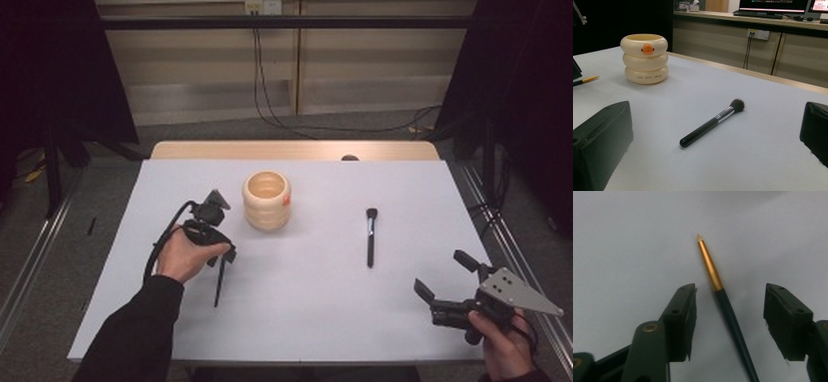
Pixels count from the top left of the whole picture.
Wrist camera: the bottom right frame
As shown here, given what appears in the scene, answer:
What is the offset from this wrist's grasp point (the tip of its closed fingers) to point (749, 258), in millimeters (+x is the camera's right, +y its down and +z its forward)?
(17, -27, 10)

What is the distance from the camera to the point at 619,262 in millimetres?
117

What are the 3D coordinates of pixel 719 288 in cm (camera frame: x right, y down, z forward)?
(1.4, 0.1, 11.8)

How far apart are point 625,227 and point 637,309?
55 mm

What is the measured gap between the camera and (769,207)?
0.401ft

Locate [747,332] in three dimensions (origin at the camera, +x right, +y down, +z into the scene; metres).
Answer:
(0.035, 0.034, 0.125)

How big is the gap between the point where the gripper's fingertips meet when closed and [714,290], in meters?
0.013

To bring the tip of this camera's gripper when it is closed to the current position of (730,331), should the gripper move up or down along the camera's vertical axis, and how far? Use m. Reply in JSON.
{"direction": "down", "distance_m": 0.025}

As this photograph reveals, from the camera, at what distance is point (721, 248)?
0.121 metres

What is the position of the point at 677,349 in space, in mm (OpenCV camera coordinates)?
(-9, 26, 73)

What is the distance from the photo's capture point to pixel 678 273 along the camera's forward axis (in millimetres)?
120

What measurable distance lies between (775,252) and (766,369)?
3.52 inches

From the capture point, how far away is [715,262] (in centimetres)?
12.1

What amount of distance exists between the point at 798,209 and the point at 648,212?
0.109 metres

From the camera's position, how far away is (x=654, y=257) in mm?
119

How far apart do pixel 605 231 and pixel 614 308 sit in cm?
5.0

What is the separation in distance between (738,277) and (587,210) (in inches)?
4.22

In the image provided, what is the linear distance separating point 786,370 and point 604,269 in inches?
5.93

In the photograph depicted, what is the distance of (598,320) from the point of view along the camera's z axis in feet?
0.388

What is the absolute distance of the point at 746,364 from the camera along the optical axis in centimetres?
12.4

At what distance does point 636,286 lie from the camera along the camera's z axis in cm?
11.9

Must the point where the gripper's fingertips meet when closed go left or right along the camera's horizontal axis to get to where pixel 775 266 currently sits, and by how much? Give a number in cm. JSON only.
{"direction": "right", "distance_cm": 3.7}
